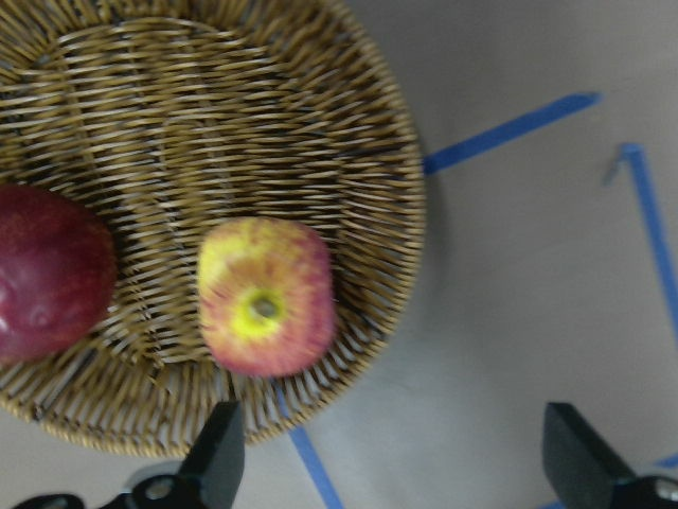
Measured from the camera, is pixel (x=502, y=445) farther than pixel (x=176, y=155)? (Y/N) Y
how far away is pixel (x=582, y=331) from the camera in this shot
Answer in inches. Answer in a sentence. I'd say 11.4 inches.
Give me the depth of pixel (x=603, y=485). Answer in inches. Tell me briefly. About 4.4 inches.
